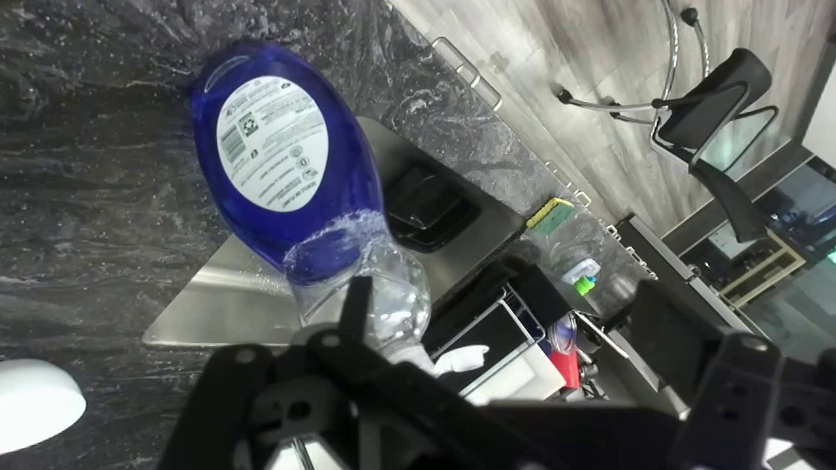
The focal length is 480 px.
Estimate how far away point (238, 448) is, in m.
0.082
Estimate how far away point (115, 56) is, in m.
0.309
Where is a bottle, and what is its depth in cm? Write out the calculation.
Location: (285, 157)
Edges: (246, 245), (380, 185)
Size in the image = sqrt((380 - 246)^2 + (245 - 185)^2) = 147 px
True size: about 8.9 cm
Depth = focal length * true size / size in the image = 480 * 8.9 / 147 = 29.1 cm
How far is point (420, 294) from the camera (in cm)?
25.5
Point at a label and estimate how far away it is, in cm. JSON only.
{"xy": [271, 119], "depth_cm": 30.2}
